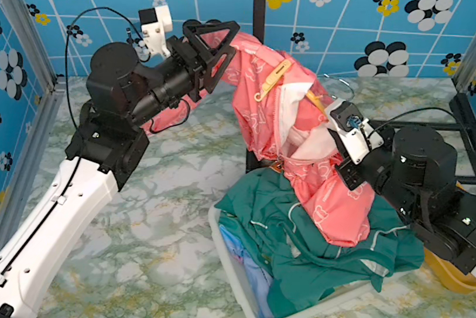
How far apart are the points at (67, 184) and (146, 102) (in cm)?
14.6
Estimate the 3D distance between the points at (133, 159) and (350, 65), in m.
0.859
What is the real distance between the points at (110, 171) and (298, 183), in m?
0.418
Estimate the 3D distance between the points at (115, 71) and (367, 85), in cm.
89.8
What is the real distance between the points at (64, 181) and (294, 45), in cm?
83.1
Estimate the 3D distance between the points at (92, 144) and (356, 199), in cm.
46.6
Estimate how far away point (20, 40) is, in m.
1.117
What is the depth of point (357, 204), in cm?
74.9
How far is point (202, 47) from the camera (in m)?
0.570
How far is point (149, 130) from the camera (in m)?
0.629
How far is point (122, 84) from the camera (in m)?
0.500
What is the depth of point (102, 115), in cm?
54.6
